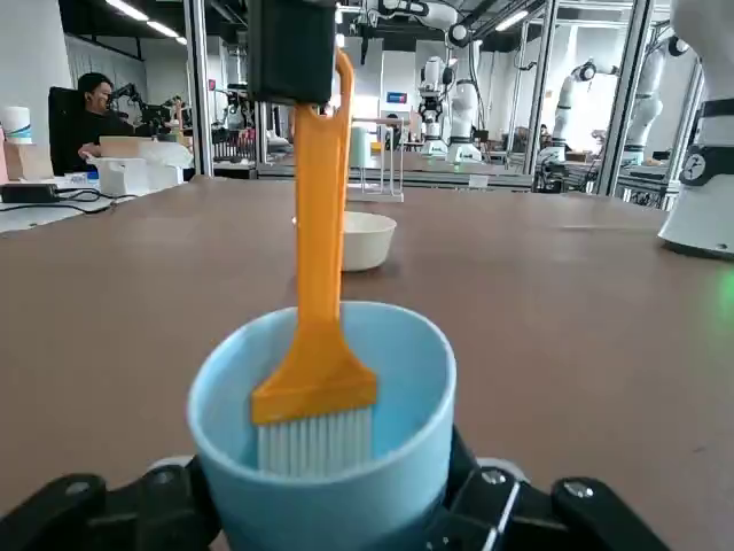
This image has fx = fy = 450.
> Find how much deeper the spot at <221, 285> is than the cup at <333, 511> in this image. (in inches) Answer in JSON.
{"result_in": 13.3}
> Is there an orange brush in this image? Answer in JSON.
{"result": true}
